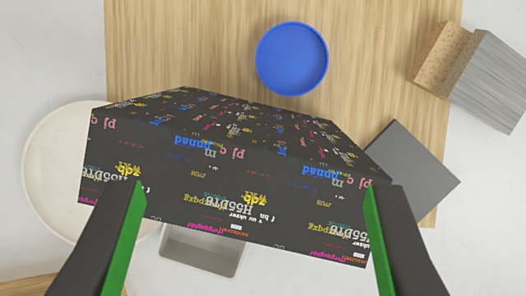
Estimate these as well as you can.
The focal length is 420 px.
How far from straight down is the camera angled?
about 11 degrees
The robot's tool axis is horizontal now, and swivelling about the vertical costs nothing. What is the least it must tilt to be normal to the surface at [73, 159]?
about 90 degrees
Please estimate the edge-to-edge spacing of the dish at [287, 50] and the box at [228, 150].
about 1.2 cm
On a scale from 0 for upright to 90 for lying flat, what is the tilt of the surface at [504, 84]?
about 68 degrees
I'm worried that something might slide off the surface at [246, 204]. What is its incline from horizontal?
about 0 degrees
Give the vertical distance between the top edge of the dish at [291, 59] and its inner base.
about 1.2 cm
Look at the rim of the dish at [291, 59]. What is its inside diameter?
about 5.7 cm
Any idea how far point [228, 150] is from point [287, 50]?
about 19.6 cm
